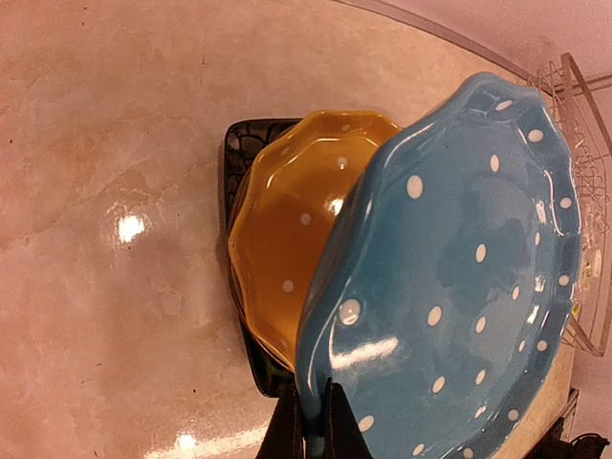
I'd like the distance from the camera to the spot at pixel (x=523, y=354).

16.6cm.

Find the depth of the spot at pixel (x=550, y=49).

41.7cm.

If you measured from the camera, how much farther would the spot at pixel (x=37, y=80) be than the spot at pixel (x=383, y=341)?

6.3cm.

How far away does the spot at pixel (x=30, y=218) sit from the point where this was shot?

16.7cm.

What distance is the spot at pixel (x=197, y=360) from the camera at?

21.5cm.

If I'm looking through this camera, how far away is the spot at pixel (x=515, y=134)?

12.6cm.

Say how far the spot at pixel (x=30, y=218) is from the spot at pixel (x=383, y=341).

21.8cm.

